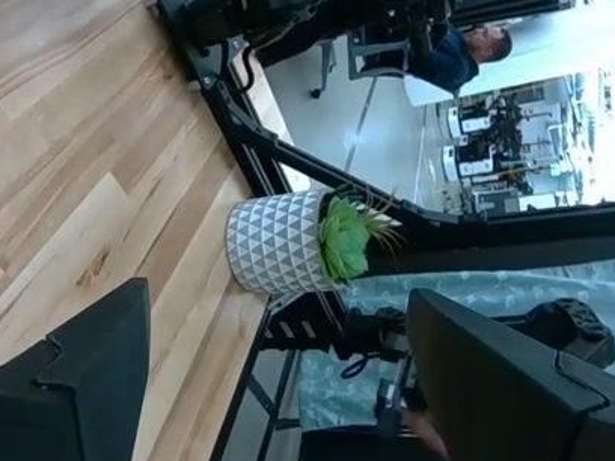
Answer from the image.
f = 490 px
1. Estimate the camera's range to the point at <178, 177>. Use centimetres.
Approximately 56.5cm
2. Estimate the camera's range to the point at <469, 445>. Use centimetres.
Approximately 8.5cm
3. Estimate the camera's range to the point at <162, 86>. Use centimetres.
Approximately 55.3cm
4. Estimate the camera's range to the point at <468, 280>. Use centimetres.
Approximately 289.5cm
5. Estimate the camera's range to the point at <496, 91>. Use centimetres.
Approximately 531.0cm
6. Estimate the camera's range to the point at <266, 42>. Use centimetres.
Approximately 57.2cm
